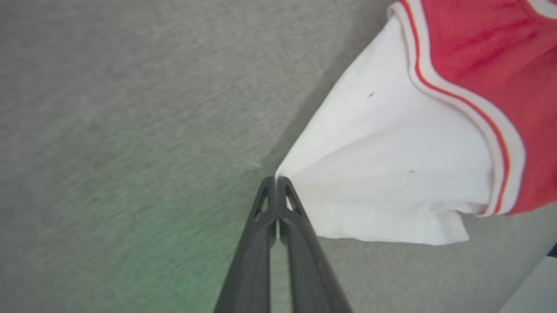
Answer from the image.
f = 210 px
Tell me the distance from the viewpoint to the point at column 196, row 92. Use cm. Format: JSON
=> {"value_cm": 12.4}
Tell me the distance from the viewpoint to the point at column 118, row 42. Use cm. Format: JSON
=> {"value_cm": 11.6}
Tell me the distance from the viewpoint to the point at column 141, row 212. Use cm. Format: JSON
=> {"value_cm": 11.5}
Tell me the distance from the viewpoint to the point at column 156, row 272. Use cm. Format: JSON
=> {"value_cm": 11.6}
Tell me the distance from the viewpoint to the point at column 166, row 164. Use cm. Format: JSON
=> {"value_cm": 11.9}
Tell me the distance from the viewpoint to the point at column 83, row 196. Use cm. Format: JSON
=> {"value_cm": 11.0}
